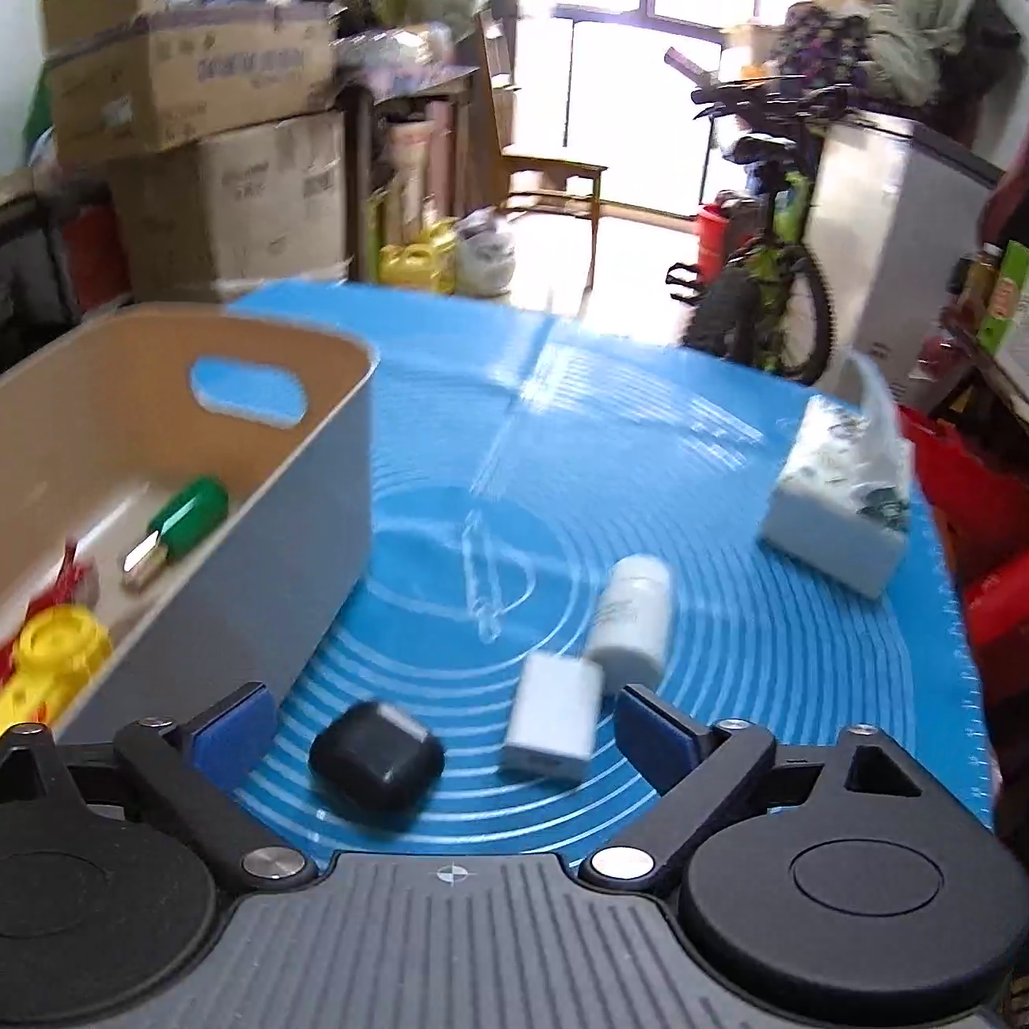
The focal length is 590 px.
From where this photo was taken, how far away is the white adapter, in cm? Just the number. 23.8
the black case, width
[cm] Just the number. 4.9
If you measured from the camera, would the black case or the tissue pack be closer? black case
Checking: how far is the white bottle from my camera right now, in cm? Just the number. 25.5
Of the blue mat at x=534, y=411 and the bin, which has the smaller depth? bin
